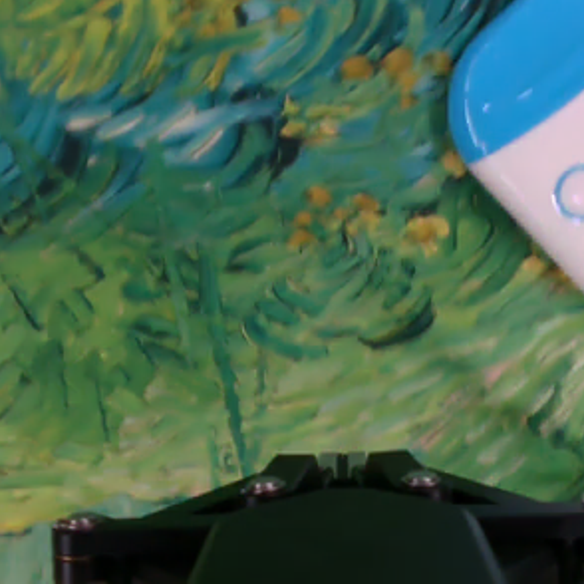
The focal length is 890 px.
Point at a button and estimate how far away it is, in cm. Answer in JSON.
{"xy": [583, 189], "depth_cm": 43.3}
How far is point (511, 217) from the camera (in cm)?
46.0
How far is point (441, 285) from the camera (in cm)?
45.7
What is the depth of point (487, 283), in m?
0.460
